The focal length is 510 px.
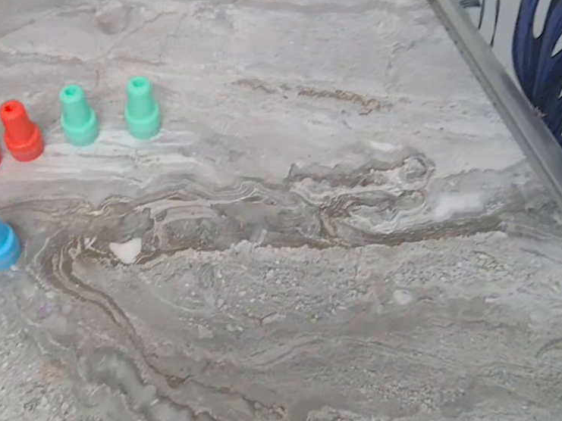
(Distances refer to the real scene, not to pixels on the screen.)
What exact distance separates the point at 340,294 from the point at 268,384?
0.239 ft

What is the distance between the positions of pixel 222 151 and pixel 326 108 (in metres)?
0.09

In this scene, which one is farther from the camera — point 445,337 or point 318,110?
point 318,110

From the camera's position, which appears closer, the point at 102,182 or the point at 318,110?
the point at 102,182

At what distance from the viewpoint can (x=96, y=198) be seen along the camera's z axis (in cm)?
34.7

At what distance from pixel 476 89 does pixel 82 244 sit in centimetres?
32.1

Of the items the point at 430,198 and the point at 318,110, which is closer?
the point at 430,198

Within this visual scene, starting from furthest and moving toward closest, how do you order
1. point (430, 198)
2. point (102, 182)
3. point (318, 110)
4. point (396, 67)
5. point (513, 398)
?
point (396, 67) > point (318, 110) > point (430, 198) > point (102, 182) > point (513, 398)

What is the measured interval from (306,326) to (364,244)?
7.0cm

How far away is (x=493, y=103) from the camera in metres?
0.44

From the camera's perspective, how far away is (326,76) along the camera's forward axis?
437 mm

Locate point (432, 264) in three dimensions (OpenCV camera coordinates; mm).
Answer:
(94, 35, 349)

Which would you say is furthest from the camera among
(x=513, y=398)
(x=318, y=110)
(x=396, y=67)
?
(x=396, y=67)

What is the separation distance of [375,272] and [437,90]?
0.17m

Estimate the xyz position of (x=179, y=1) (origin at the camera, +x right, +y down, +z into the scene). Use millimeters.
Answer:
(-95, -172, 474)

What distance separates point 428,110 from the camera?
42.5cm

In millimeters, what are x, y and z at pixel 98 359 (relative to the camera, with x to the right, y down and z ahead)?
(-109, 82, 283)

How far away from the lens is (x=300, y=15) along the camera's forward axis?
47.6cm

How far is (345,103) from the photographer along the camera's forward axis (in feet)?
1.38

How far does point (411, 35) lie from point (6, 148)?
339mm

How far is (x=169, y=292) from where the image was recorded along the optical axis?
31.4 cm

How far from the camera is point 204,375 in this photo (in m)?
0.29

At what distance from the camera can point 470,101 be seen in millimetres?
435
